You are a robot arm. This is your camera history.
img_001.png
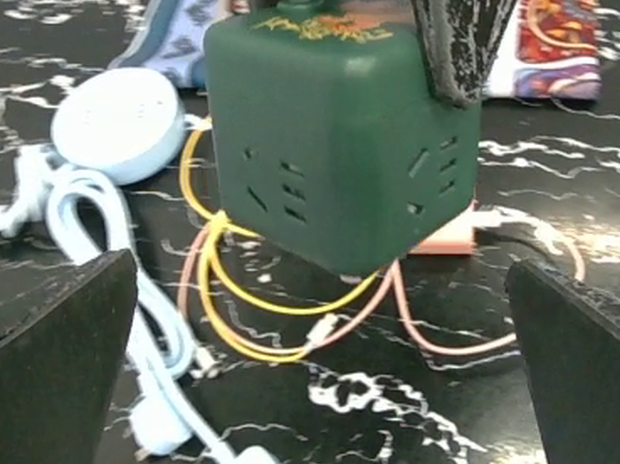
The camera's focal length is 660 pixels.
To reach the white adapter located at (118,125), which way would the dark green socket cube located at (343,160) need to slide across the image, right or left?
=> left
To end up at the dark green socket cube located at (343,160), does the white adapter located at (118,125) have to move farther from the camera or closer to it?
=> closer
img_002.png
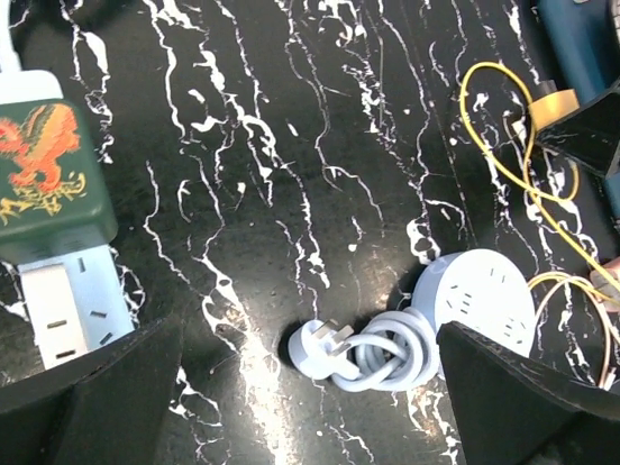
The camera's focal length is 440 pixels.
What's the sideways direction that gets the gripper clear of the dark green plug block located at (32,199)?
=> right
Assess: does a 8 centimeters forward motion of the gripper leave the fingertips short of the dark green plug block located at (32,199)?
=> no
